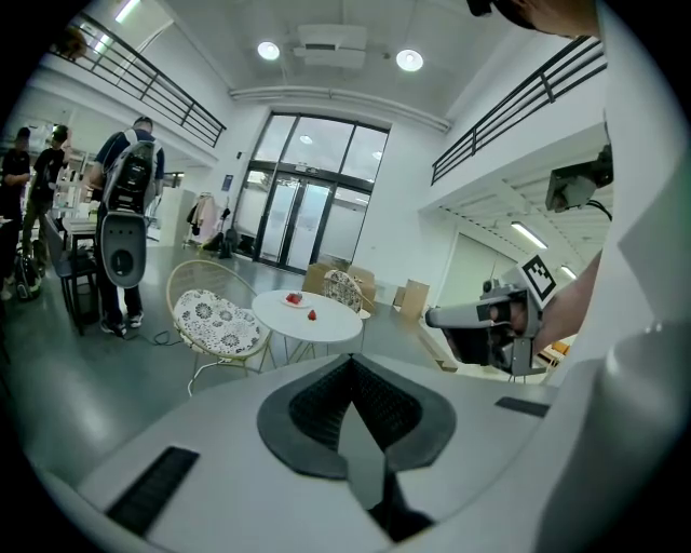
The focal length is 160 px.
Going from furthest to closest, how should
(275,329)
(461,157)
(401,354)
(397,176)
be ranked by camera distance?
(397,176), (461,157), (401,354), (275,329)

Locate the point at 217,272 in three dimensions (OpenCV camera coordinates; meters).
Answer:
(-2.431, -0.042, 2.564)

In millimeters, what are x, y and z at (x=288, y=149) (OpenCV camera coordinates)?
(-1605, -3371, 3618)

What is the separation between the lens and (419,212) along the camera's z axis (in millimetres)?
3623

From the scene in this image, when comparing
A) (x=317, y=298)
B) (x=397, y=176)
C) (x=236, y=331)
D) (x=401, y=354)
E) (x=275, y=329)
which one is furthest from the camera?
(x=397, y=176)

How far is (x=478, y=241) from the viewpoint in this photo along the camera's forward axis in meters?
3.706

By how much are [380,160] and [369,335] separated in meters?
4.019

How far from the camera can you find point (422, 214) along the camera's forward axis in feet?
11.924

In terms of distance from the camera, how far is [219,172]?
333.2 centimetres

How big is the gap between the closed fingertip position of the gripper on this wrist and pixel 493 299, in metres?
0.178

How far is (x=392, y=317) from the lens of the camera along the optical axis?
3.253m

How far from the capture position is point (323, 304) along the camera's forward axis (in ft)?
2.798

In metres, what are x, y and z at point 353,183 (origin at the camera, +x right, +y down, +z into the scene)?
(0.122, -2.269, 3.722)

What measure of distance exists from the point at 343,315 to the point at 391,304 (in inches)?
130.33

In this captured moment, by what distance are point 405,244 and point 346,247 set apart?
57.03 inches

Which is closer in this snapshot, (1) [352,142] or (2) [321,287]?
(2) [321,287]

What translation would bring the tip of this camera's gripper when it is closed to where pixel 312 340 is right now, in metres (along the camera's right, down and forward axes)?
(-0.123, 0.157, 0.386)

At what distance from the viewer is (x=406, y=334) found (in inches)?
99.55

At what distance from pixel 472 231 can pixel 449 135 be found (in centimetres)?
255.7

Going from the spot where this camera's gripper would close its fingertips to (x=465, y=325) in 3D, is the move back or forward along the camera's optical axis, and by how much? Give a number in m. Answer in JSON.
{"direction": "forward", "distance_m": 0.059}

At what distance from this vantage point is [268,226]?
3955 mm

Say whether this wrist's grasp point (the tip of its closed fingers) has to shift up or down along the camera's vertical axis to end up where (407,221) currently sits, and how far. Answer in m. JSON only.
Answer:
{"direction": "up", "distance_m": 1.319}

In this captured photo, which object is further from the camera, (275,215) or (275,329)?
(275,215)

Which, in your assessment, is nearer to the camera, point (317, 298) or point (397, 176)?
point (317, 298)

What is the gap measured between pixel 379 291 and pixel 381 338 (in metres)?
1.781

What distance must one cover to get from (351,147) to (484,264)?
15.733 feet

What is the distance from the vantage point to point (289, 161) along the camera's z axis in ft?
12.024
